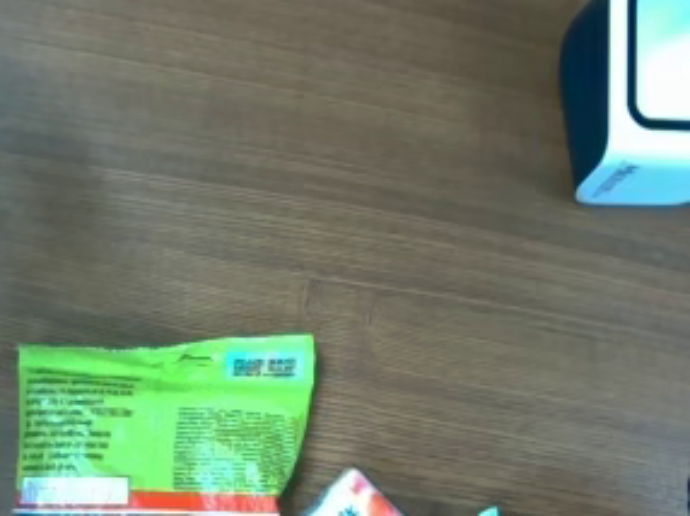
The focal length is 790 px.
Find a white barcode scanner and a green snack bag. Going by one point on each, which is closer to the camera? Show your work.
White barcode scanner: at (655, 49), depth ≈ 42.9 cm
Green snack bag: at (162, 427), depth ≈ 36.3 cm
Depths: 36.3 < 42.9
Answer: green snack bag
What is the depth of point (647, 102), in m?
0.428
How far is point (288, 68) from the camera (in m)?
0.472
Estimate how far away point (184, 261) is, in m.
0.420
